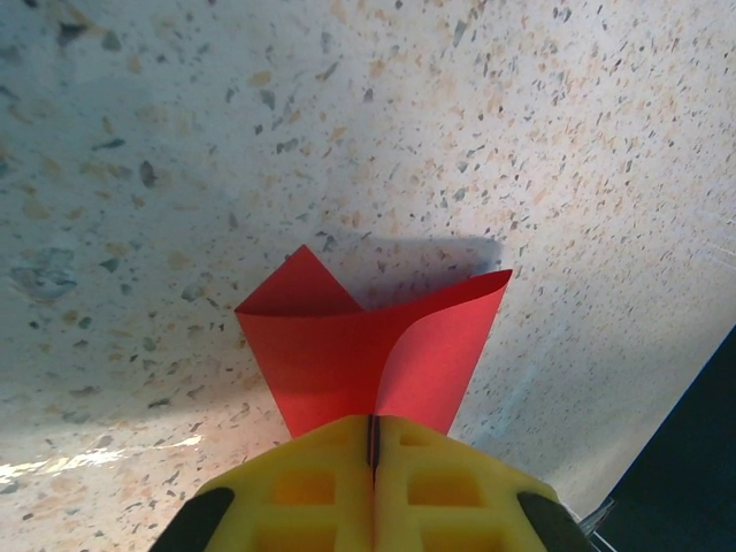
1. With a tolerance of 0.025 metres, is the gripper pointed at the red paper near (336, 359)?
yes
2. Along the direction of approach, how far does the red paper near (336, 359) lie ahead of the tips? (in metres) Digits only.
0.011
